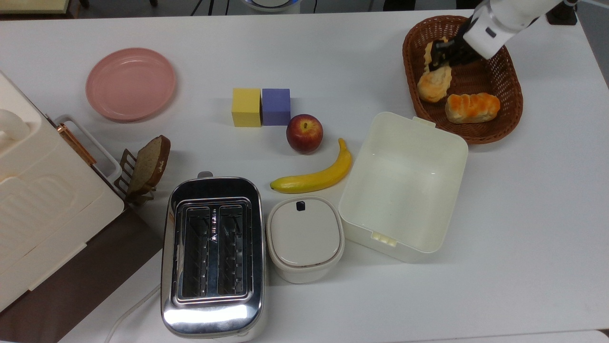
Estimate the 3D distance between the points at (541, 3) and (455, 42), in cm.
18.5
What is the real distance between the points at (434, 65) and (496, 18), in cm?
19.9
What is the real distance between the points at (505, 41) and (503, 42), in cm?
0.4
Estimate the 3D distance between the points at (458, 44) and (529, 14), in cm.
15.6
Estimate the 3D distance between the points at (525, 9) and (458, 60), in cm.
21.7
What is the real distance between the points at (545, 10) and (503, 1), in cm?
6.7
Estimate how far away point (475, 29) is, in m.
0.747
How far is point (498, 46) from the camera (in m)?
0.751
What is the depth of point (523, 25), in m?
0.738
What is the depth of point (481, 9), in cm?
76.3
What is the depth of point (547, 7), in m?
0.689
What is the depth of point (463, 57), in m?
0.896
